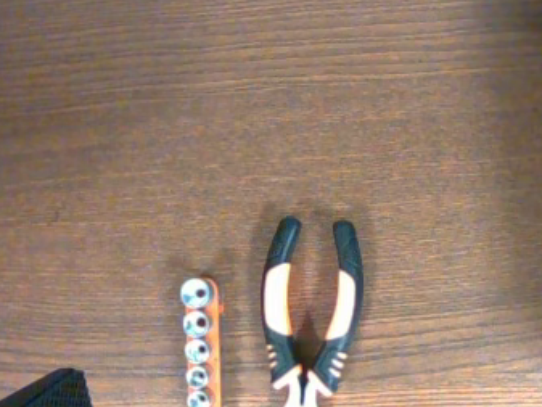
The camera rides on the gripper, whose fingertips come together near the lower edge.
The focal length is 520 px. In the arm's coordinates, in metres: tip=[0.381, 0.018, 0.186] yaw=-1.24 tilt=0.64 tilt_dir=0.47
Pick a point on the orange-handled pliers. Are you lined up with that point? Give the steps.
Orange-handled pliers: at (314, 378)
Going straight down, the gripper lands at: (372, 333)
Offset right in the picture ≈ -0.030 m
Offset up in the picture ≈ -0.022 m
Picture right, in the arm's axes = (cos(yaw), sin(yaw)) = (cos(-1.24), sin(-1.24)) = (0.325, -0.946)
Picture up, in the arm's axes = (-sin(yaw), cos(yaw)) = (0.946, 0.325)
Move = offset right × picture right + offset up × picture up = -0.030 × (0.325, -0.946) + (-0.022) × (0.946, 0.325) = (-0.031, 0.021) m
Goal = tip + move = (0.381, 0.018) + (-0.031, 0.021) = (0.350, 0.039) m
Length of the move = √((-0.031)² + 0.021²) = 0.037 m
Lined up (within 0.02 m)? 0.037 ≥ 0.02, so no
